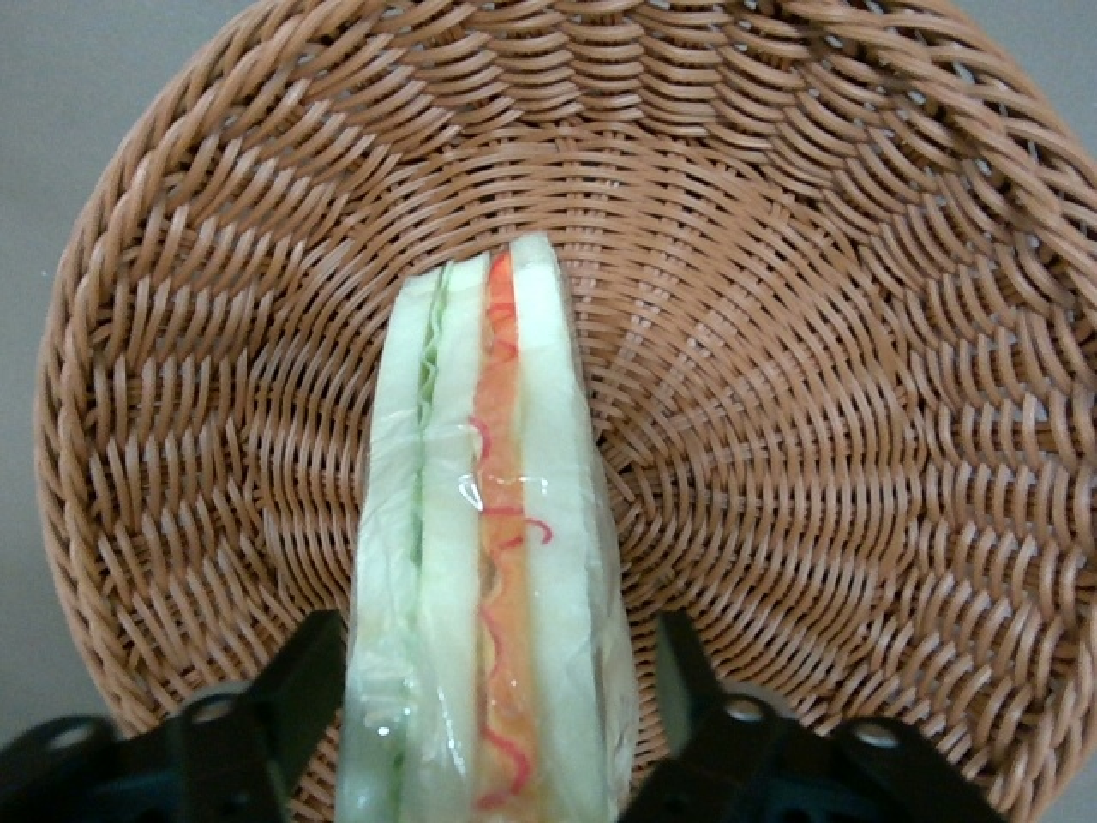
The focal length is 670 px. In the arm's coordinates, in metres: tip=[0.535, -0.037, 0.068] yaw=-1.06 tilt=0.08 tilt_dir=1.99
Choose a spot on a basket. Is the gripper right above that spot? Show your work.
Basket: pixel (816, 210)
Going straight down, the gripper lands at: (503, 633)
Offset right in the picture ≈ 0.086 m
Offset up in the picture ≈ 0.107 m
Picture right, in the arm's axes = (cos(yaw), sin(yaw)) = (cos(-1.06), sin(-1.06)) = (0.489, -0.872)
Picture up, in the arm's axes = (-sin(yaw), cos(yaw)) = (0.872, 0.489)
Move = offset right · picture right + offset up · picture up = 0.086 · (0.489, -0.872) + 0.107 · (0.872, 0.489) = (0.135, -0.023) m
Goal = tip + move = (0.535, -0.037) + (0.135, -0.023) = (0.670, -0.060) m
Length of the move = √(0.135² + (-0.023)²) = 0.137 m
Lined up (within 0.02 m)? 0.137 ≥ 0.02, so no
